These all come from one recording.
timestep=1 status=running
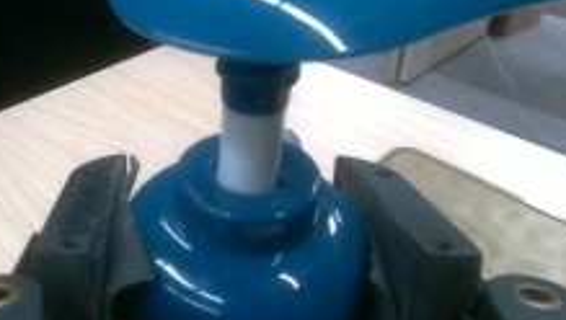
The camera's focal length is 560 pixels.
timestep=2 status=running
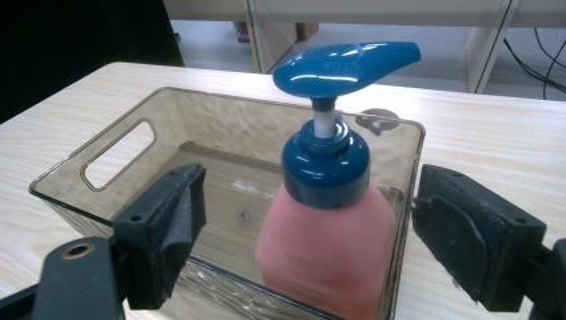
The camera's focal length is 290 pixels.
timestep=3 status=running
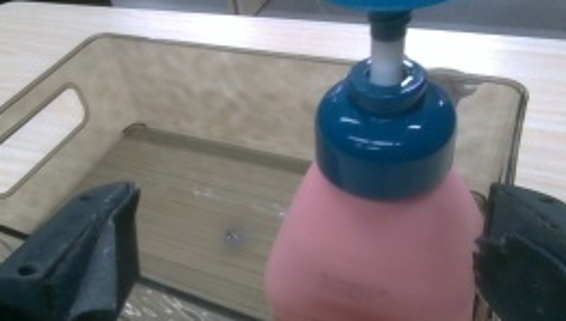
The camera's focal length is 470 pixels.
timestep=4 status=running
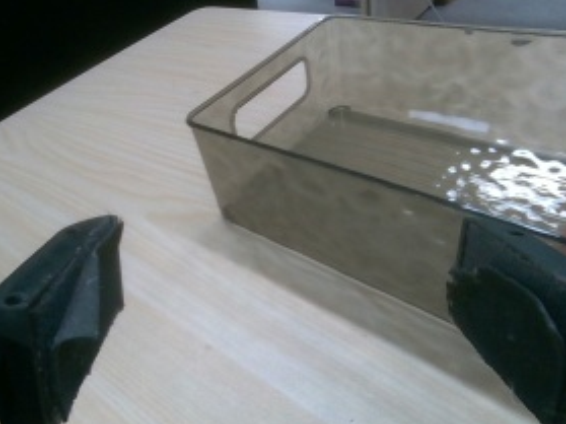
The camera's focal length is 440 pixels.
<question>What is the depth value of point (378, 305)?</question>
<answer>23.2 cm</answer>
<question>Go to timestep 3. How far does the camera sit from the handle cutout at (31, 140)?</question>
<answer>36.5 cm</answer>
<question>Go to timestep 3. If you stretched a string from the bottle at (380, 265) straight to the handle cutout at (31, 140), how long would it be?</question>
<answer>32.8 cm</answer>
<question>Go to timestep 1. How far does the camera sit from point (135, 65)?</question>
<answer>56.9 cm</answer>
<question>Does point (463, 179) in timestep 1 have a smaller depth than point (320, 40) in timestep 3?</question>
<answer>yep</answer>
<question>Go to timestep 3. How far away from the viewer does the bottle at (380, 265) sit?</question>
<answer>13.3 cm</answer>
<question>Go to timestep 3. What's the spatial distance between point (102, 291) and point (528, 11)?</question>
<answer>205.3 cm</answer>
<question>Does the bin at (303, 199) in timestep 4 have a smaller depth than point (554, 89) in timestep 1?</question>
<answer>yep</answer>
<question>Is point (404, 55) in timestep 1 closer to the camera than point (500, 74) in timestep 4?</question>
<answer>nope</answer>
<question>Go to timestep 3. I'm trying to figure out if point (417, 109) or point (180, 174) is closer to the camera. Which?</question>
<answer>point (417, 109)</answer>
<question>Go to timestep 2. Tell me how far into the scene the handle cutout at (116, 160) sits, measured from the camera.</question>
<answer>35.3 cm</answer>
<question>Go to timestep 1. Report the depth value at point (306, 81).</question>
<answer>56.1 cm</answer>
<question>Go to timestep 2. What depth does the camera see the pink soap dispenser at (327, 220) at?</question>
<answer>12.4 cm</answer>
